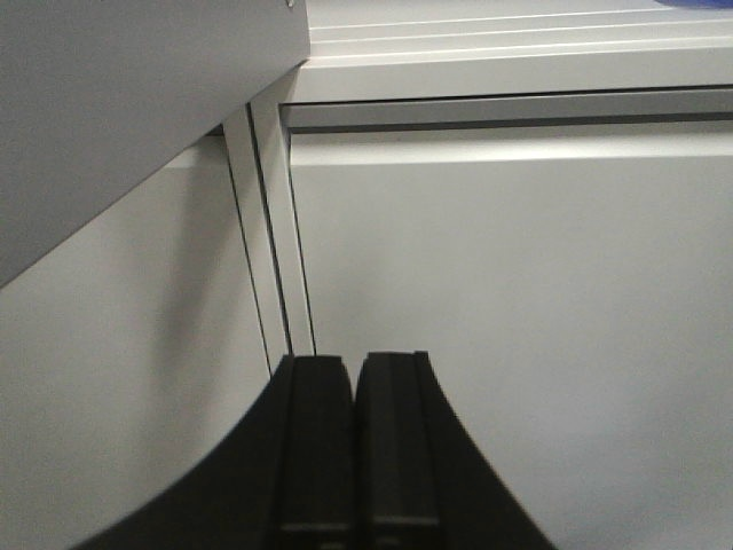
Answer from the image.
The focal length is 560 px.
deeper of pixel (x=530, y=472) and pixel (x=630, y=219) ... pixel (x=530, y=472)
Euclidean pixel (x=517, y=162)–pixel (x=530, y=472) ... 32 centimetres
pixel (x=47, y=431) observed depth ... 60 centimetres
true distance pixel (x=22, y=301) to pixel (x=189, y=501) ... 52 centimetres
pixel (x=517, y=162) or pixel (x=189, y=501) in front ... pixel (x=189, y=501)
pixel (x=604, y=327) distance to camera ... 45 centimetres
